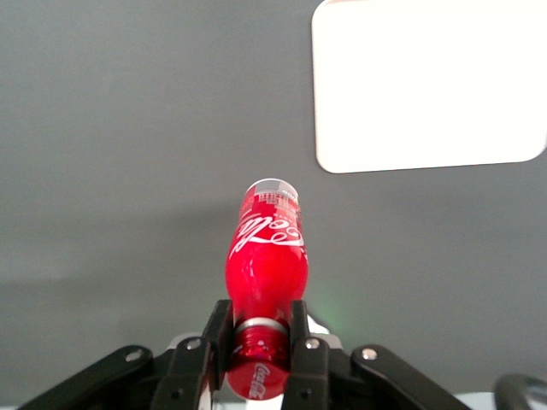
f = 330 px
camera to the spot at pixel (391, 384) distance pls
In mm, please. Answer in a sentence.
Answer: The camera sees the spot at pixel (391, 384) at a depth of 87 mm.
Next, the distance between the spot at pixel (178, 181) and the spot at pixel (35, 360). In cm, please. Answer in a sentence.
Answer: The real-world distance between the spot at pixel (178, 181) and the spot at pixel (35, 360) is approximately 53.6 cm.
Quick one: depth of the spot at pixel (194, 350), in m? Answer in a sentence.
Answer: The camera sees the spot at pixel (194, 350) at a depth of 0.108 m.
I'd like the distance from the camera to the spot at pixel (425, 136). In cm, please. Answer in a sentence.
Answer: The spot at pixel (425, 136) sits 54.7 cm from the camera.
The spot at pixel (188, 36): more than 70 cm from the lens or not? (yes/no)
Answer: no
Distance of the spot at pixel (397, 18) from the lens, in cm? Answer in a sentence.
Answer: From the viewpoint of this photo, the spot at pixel (397, 18) is 48.7 cm away.
